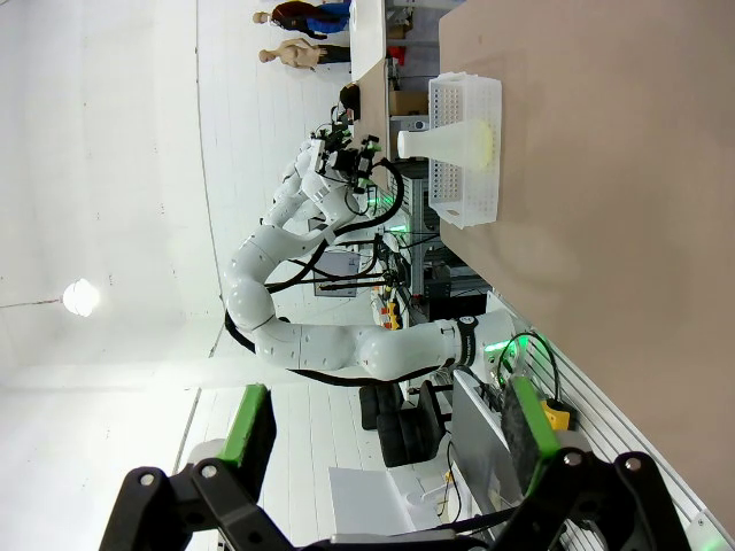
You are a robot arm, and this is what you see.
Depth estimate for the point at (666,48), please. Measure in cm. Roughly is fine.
Approximately 30 cm
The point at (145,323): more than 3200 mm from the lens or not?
Yep
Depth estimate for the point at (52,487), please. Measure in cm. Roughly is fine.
Approximately 229 cm
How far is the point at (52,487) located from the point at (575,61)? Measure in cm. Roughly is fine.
Approximately 383 cm
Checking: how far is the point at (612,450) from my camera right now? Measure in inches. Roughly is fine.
Approximately 25 in
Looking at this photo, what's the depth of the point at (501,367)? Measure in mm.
Approximately 983 mm
